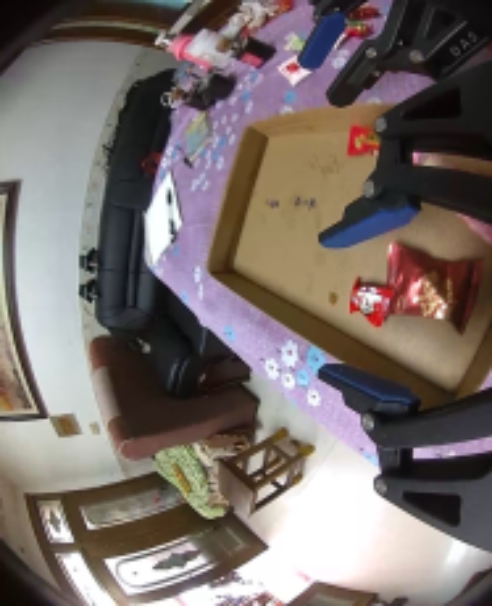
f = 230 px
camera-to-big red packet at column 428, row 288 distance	0.125 meters
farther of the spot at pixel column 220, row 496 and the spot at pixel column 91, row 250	the spot at pixel column 220, row 496
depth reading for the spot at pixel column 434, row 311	0.121 meters
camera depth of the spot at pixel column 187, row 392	1.192 meters
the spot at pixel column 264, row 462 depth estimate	1.224 meters
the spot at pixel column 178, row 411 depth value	1.096 meters
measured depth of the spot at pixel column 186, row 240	0.408 meters
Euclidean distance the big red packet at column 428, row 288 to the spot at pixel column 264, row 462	1.483 meters
